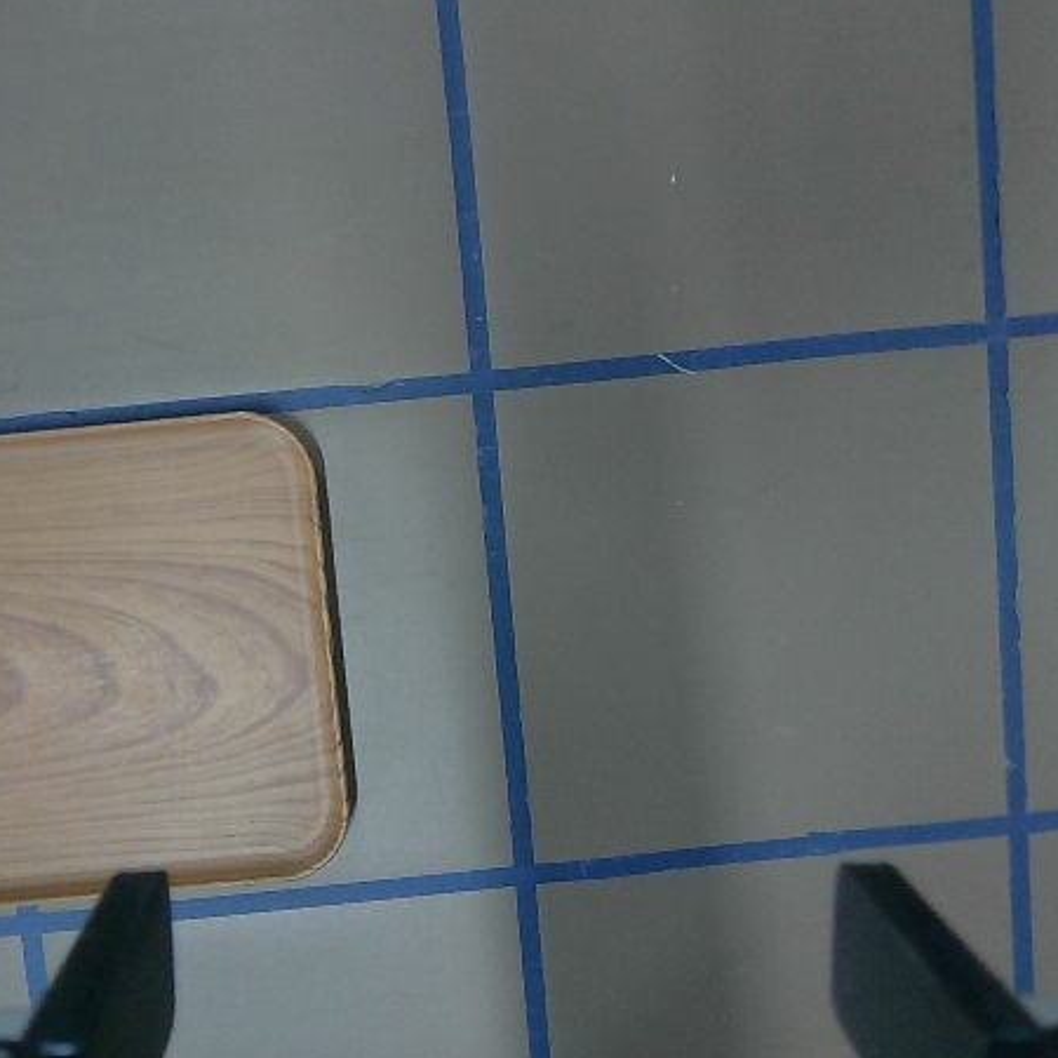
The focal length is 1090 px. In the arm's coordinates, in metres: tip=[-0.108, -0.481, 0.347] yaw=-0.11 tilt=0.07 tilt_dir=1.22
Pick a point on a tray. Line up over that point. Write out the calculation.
Tray: pixel (19, 666)
Where the gripper would land: (430, 592)
Gap right in the image ≈ -0.197 m
Gap up in the image ≈ -0.031 m
Image right, in the arm's axes = (cos(yaw), sin(yaw)) = (cos(-0.11), sin(-0.11)) = (0.994, -0.110)
Image up, in the arm's axes = (-sin(yaw), cos(yaw)) = (0.110, 0.994)
Move = gap right × image right + gap up × image up = -0.197 × (0.994, -0.110) + (-0.031) × (0.110, 0.994) = (-0.199, -0.009) m
Target = tip + move = (-0.108, -0.481) + (-0.199, -0.009) = (-0.307, -0.490) m
Length of the move = √((-0.199)² + (-0.009)²) = 0.199 m
Lined up to begin with (within 0.02 m)? 0.199 ≥ 0.02, so no
